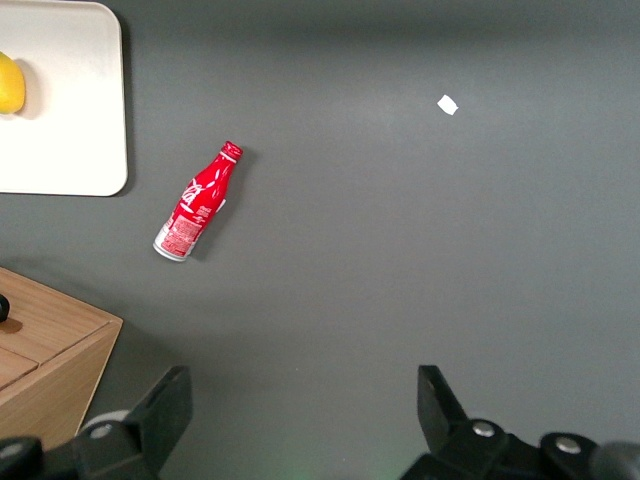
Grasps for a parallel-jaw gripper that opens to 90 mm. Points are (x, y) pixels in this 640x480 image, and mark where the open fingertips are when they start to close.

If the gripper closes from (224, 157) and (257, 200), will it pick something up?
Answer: No

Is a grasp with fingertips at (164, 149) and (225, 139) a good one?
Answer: No

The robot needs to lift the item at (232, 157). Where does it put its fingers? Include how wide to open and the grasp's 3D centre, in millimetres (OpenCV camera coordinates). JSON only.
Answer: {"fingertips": [[183, 186], [224, 214]], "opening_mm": 71, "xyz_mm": [-174, -57, 557]}

